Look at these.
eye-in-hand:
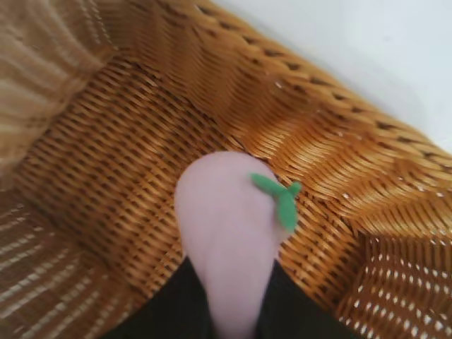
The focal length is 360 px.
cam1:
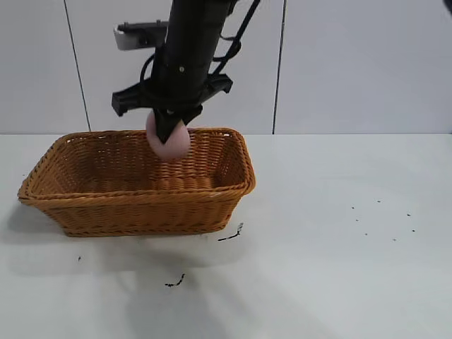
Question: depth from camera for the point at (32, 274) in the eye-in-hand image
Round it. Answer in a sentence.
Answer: Looking through the camera, the point at (32, 274) in the eye-in-hand image is about 9 cm away.

